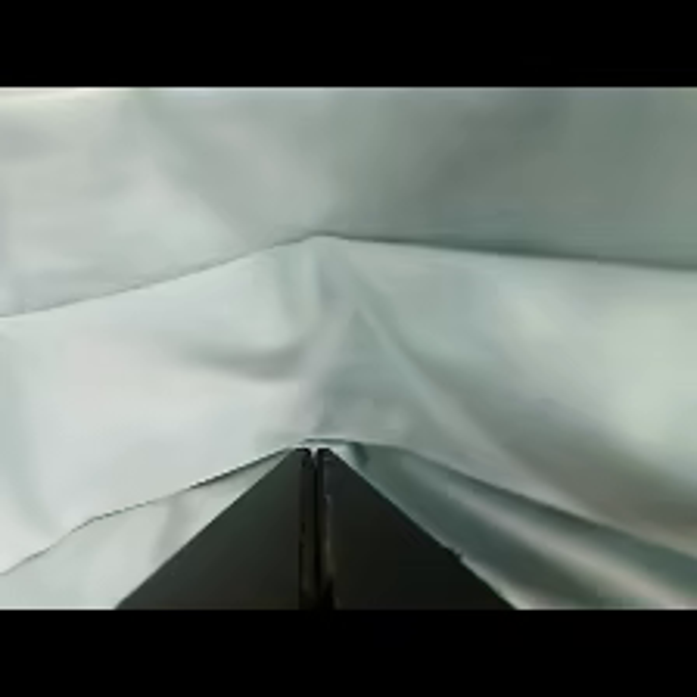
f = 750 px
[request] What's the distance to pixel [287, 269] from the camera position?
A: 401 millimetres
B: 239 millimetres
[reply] B
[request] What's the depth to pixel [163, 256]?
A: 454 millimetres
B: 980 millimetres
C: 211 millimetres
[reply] C
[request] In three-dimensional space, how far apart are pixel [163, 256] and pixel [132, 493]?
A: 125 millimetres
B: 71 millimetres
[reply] B
